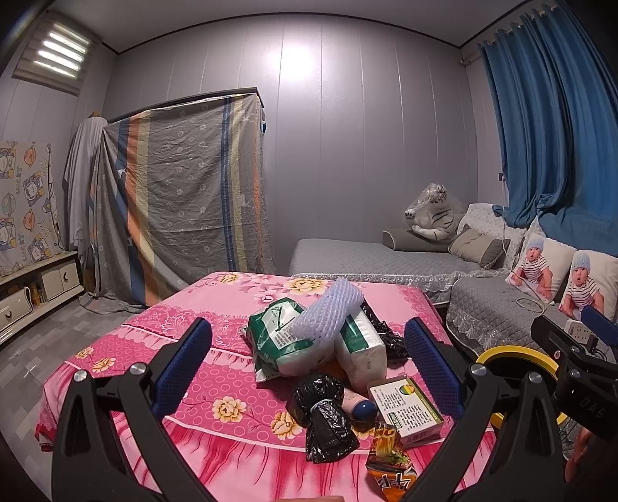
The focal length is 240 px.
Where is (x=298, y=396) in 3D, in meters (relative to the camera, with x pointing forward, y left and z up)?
(0.252, 0.013, -0.178)

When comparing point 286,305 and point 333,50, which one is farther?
point 333,50

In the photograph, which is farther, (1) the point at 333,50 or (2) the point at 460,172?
(2) the point at 460,172

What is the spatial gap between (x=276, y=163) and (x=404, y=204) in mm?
1250

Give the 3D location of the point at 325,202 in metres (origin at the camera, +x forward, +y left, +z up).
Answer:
(2.086, -0.149, 0.431)

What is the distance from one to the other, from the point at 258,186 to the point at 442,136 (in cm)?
192.9

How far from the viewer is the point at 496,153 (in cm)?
169.0

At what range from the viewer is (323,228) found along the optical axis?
2.14m

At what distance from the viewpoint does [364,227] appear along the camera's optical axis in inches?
84.48

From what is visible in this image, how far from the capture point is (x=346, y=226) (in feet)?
7.01

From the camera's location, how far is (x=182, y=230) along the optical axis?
5.044 feet

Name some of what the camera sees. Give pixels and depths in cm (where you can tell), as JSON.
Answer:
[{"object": "orange snack wrapper", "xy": [387, 458]}, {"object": "tied black bag", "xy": [326, 413], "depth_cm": 22.6}, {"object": "pink flowered table", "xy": [216, 317], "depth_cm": 50.6}, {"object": "white foam net", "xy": [328, 311]}, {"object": "small printed box", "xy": [405, 407], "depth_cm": 22.4}, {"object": "cloth-covered wardrobe", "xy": [177, 201], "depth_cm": 149.9}]

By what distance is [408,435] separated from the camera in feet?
0.60

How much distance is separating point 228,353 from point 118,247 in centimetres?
183.9

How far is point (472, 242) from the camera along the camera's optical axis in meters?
1.58

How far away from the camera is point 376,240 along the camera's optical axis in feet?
7.12

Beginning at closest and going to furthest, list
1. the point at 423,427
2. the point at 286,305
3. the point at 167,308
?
the point at 423,427, the point at 286,305, the point at 167,308

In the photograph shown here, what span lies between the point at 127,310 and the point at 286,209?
168.0 cm
